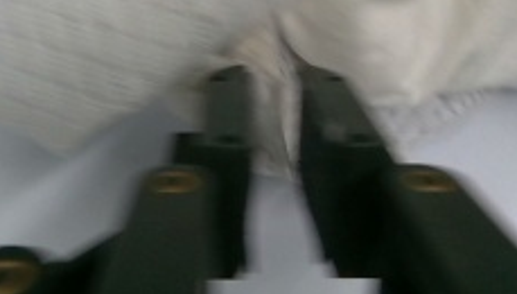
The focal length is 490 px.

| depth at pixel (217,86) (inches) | 3.8 |
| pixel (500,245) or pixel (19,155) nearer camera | pixel (500,245) |
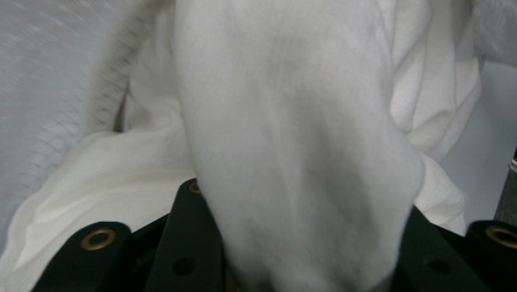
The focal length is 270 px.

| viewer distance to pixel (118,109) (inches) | 6.6 |
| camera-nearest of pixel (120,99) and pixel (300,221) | pixel (300,221) |
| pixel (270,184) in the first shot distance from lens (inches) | 5.3 |
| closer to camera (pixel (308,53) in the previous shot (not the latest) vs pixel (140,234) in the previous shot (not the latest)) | pixel (140,234) in the previous shot (not the latest) |
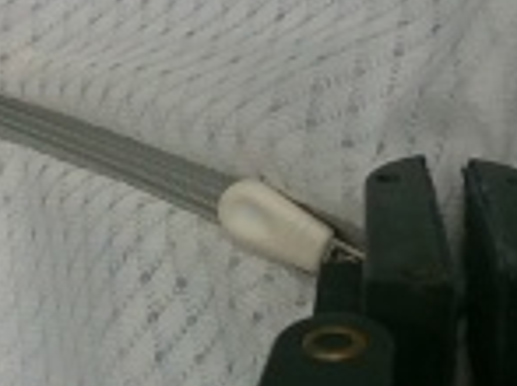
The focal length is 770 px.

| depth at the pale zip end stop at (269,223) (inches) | 4.9 |
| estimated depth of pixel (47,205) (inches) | 6.2 |
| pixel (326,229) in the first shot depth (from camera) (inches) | 3.5 |
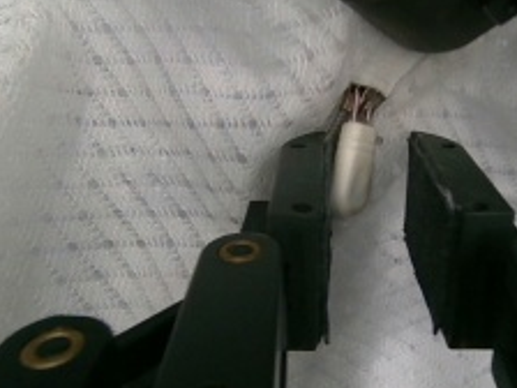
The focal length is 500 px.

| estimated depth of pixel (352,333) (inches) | 4.9 |
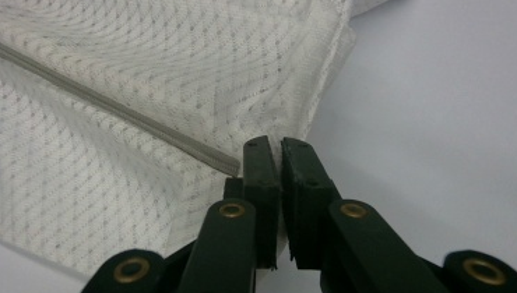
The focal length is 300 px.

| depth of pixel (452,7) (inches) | 7.4 |
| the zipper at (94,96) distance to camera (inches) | 6.1 |
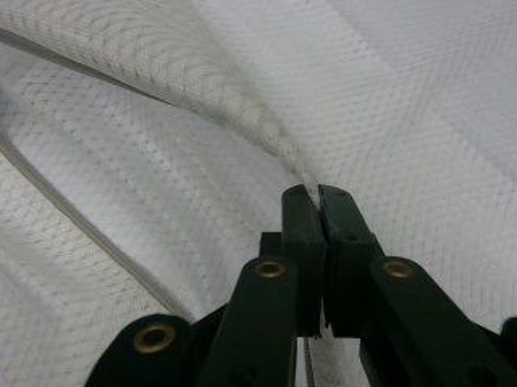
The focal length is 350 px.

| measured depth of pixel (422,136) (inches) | 8.4 |
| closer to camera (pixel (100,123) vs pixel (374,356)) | pixel (374,356) |
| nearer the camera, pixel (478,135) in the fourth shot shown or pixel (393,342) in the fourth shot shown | pixel (393,342) in the fourth shot shown |
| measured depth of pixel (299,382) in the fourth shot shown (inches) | 4.7 |
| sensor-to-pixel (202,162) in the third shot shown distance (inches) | 5.8 |
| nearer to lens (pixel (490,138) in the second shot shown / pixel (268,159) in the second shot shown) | pixel (268,159) in the second shot shown |
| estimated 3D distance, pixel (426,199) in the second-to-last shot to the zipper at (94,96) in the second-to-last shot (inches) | 7.1 |
